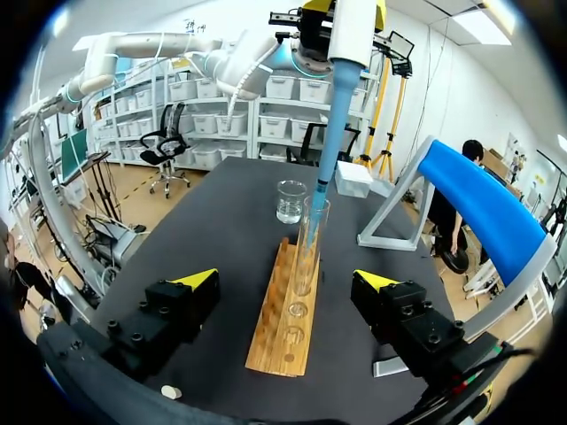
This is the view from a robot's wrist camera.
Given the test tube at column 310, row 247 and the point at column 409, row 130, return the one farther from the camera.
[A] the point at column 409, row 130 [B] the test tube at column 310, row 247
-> [A]
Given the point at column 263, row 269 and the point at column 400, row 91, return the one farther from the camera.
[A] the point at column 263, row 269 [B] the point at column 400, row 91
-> [B]
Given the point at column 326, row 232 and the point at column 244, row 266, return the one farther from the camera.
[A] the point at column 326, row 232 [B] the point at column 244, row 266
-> [A]
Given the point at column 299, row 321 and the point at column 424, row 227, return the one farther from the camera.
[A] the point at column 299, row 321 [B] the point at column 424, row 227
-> [B]
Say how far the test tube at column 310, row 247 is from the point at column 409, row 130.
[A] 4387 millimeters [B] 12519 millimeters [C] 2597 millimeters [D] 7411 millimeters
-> [C]
